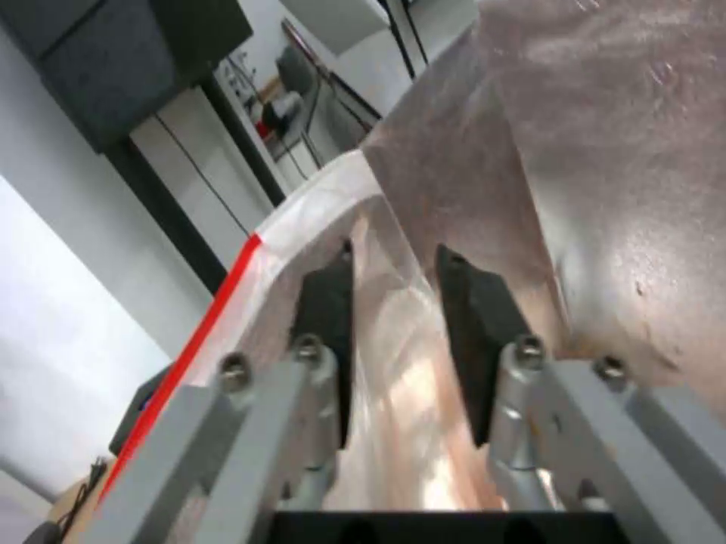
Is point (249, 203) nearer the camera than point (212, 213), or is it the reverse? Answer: point (212, 213)
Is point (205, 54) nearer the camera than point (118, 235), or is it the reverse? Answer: point (118, 235)
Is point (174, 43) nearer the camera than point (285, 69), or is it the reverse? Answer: point (174, 43)
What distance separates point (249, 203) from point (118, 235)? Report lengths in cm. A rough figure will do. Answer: 55
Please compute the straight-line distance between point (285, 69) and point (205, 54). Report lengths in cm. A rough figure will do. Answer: 144
